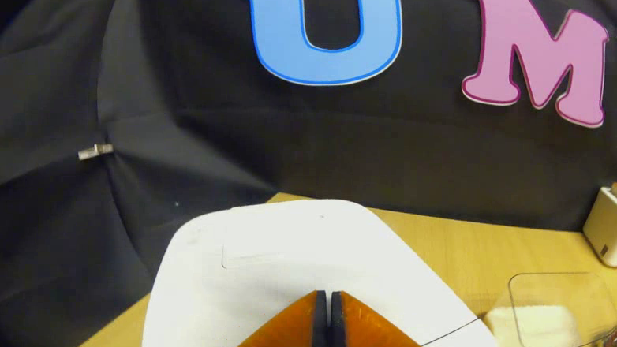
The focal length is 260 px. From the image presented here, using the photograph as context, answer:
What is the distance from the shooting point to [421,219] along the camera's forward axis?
1.843ft

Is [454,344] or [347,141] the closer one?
[454,344]

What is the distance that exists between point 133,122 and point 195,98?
214 millimetres

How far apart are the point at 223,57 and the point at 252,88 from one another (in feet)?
0.360

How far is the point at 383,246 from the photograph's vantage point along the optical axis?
0.222 metres

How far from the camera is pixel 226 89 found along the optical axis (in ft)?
1.715

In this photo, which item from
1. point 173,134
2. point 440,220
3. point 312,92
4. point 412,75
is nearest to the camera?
point 412,75

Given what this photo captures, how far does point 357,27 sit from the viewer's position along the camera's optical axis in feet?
1.169

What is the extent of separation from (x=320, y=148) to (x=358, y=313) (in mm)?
459

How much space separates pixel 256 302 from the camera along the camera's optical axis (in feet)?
0.537

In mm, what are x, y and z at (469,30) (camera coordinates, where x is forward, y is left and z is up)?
(287, -251, 275)

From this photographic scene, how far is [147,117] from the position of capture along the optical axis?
590mm

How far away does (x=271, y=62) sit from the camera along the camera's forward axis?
0.437 m

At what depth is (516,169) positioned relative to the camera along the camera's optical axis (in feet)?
1.314

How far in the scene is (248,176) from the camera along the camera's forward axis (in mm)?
689

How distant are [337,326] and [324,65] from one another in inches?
17.00

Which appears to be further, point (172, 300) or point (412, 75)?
point (412, 75)

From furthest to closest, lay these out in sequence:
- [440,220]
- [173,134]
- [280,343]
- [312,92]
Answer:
1. [173,134]
2. [440,220]
3. [312,92]
4. [280,343]

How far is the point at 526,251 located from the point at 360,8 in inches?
25.85

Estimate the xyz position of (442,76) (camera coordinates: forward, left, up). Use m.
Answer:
(0.358, -0.221, 0.194)

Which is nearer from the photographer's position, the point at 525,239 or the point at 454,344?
the point at 454,344

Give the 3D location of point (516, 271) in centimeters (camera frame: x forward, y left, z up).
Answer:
(34.1, -41.4, -21.7)

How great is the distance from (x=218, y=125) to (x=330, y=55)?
34.6cm
